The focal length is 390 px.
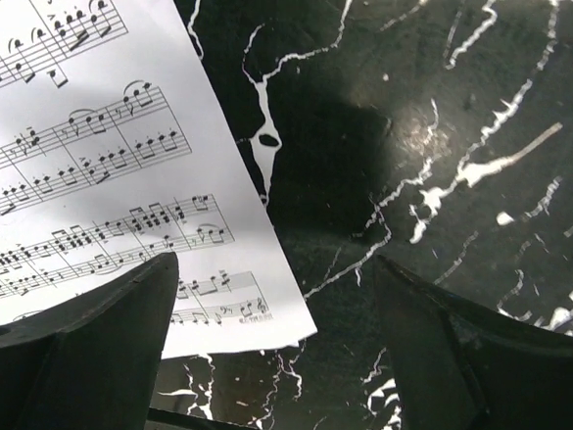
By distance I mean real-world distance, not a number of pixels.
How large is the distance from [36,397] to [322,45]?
11.3cm

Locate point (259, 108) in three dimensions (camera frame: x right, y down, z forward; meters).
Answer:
(-0.009, -0.036, 0.130)

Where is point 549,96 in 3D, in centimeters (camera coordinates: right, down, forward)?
(8.5, -3.8, 12.5)

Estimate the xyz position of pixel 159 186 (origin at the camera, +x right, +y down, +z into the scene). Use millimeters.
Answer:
(-49, -11, 148)

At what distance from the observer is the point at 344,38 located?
0.384ft

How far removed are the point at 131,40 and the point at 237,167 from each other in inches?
2.09

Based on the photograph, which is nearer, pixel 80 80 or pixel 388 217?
pixel 80 80

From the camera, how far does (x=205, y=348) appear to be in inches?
8.03

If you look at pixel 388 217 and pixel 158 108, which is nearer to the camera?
pixel 158 108

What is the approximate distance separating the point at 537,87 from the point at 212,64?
104 millimetres

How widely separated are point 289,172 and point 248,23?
0.05 metres

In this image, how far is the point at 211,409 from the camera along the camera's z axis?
0.791ft

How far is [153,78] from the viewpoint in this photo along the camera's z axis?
12.4 centimetres

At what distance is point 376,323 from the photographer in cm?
18.9

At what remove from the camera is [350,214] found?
15.3 centimetres

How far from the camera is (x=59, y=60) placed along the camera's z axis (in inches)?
4.80

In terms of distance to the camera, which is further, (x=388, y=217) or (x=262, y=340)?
(x=262, y=340)

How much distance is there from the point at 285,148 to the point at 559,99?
91 millimetres

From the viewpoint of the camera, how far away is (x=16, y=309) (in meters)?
0.19

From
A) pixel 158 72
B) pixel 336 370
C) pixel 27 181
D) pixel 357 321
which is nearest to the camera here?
pixel 158 72

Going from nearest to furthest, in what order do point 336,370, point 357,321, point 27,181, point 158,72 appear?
point 158,72, point 27,181, point 357,321, point 336,370

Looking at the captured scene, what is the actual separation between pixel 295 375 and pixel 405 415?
0.378 feet

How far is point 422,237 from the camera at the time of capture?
158 mm
